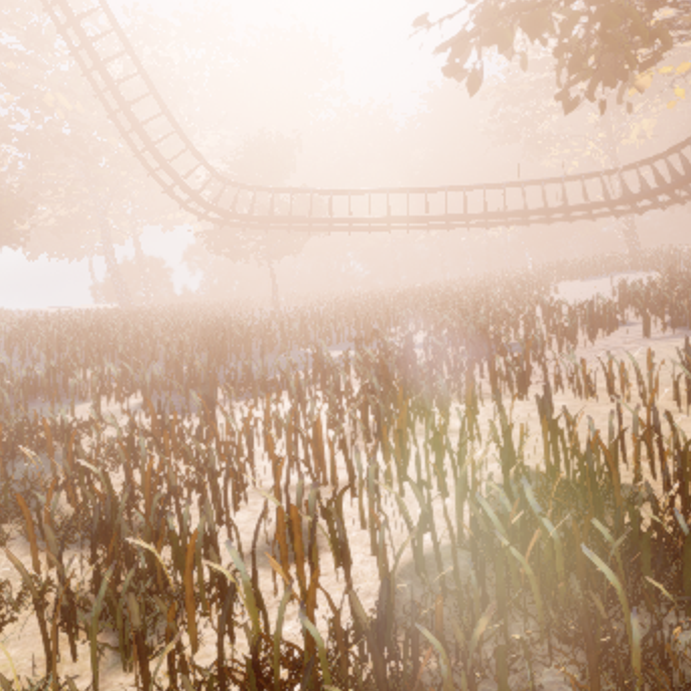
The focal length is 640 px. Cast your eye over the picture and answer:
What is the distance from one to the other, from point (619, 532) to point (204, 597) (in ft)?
14.4

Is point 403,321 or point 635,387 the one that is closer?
point 635,387

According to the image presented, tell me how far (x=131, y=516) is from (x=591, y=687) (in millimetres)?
7025

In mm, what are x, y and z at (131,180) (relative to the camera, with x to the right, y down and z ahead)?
(-16325, -13200, 50653)

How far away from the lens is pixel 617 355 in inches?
624

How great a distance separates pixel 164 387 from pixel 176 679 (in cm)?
1331

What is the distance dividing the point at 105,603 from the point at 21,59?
1697 inches

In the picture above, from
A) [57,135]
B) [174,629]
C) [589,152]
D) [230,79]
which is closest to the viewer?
[174,629]

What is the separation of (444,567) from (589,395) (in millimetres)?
6557

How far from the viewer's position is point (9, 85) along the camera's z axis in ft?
140

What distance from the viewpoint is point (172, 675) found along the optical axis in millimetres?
5719

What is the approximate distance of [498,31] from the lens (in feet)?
37.7

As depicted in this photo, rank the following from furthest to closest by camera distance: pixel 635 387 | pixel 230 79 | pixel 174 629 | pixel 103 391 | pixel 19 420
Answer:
pixel 230 79 → pixel 103 391 → pixel 19 420 → pixel 635 387 → pixel 174 629

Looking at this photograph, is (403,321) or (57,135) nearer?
(403,321)

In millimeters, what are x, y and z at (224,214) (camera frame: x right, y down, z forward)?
(-5104, -5869, 28060)

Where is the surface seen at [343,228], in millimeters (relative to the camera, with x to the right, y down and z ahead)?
(28, -5841, 30858)

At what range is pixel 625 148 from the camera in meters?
65.4

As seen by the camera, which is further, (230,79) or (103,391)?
(230,79)

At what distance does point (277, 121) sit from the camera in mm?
66305

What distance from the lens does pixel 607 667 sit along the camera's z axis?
5077 millimetres

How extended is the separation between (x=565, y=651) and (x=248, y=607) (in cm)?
280

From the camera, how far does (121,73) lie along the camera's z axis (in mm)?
45350

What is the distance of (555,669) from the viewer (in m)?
5.48
